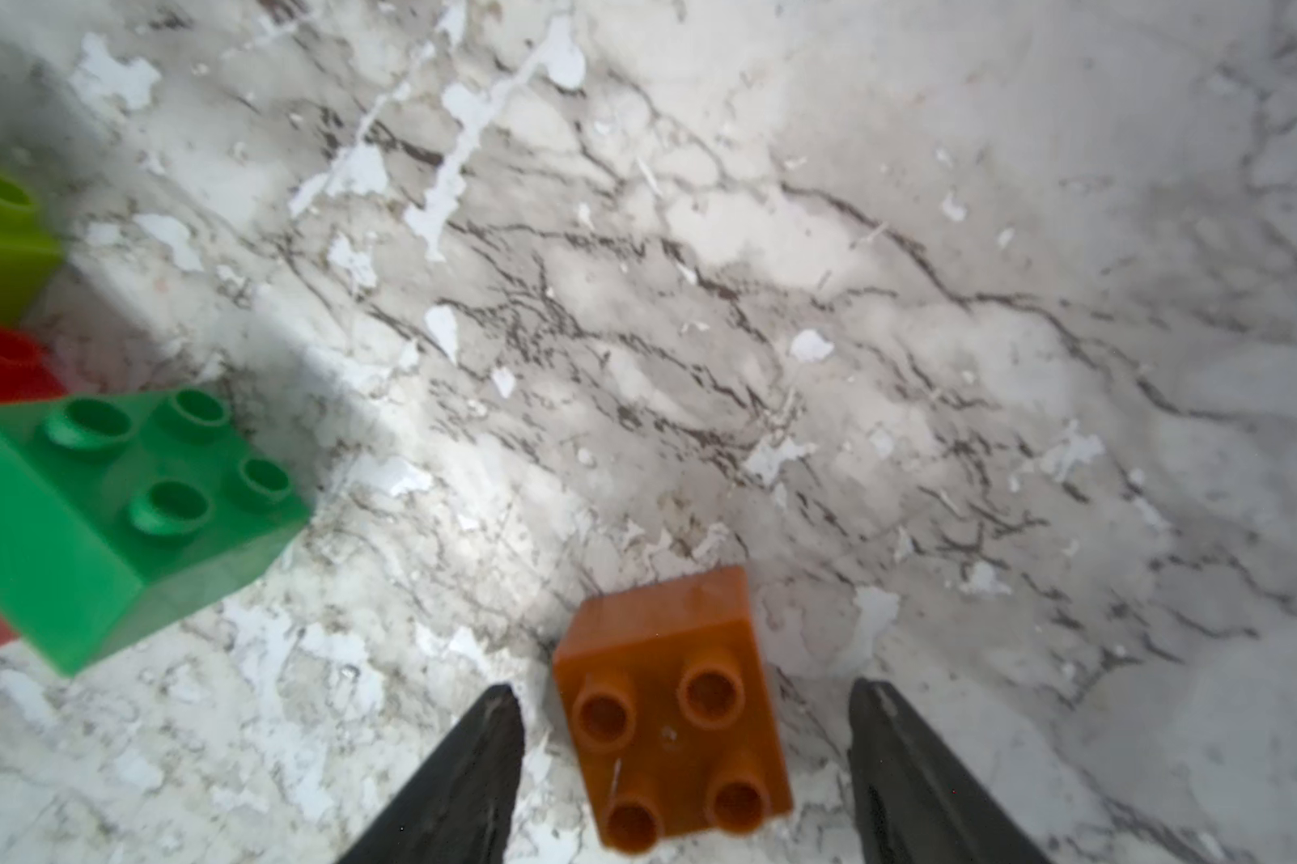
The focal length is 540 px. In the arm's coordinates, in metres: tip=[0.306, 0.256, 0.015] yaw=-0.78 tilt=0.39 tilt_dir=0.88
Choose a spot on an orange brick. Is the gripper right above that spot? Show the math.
Orange brick: at (670, 709)
Spot straight below the gripper: (677, 720)
Gap right in the picture ≈ -0.001 m
Gap up in the picture ≈ 0.009 m
Picture right, in the arm's axes = (cos(yaw), sin(yaw)) = (cos(-0.78), sin(-0.78)) = (0.711, -0.703)
Picture up, in the arm's axes = (-sin(yaw), cos(yaw)) = (0.703, 0.711)
Move = gap right · picture right + gap up · picture up = -0.001 · (0.711, -0.703) + 0.009 · (0.703, 0.711) = (0.006, 0.007) m
Target = tip + move = (0.306, 0.256) + (0.006, 0.007) = (0.312, 0.263) m
Length of the move = √(0.006² + 0.007²) = 0.009 m
Lined up (within 0.02 m)? 0.009 < 0.02, so yes
